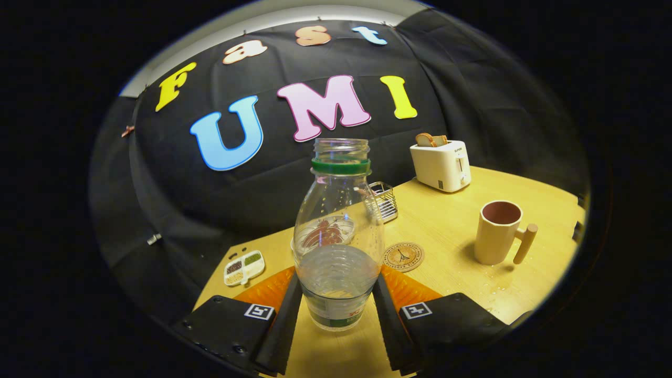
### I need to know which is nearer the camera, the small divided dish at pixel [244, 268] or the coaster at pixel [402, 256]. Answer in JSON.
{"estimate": "coaster"}

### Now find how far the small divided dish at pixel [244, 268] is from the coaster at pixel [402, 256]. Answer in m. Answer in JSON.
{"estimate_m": 0.416}

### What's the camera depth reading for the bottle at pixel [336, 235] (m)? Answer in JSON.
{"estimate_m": 0.091}

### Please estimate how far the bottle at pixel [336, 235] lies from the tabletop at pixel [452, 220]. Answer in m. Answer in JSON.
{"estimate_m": 0.393}

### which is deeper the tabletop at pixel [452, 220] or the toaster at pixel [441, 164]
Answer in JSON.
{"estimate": "toaster"}

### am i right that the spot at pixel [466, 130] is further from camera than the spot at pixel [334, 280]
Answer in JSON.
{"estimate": true}

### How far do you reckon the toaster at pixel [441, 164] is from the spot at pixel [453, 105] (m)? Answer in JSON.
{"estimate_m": 0.807}

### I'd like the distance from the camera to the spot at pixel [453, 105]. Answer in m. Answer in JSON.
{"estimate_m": 0.807}

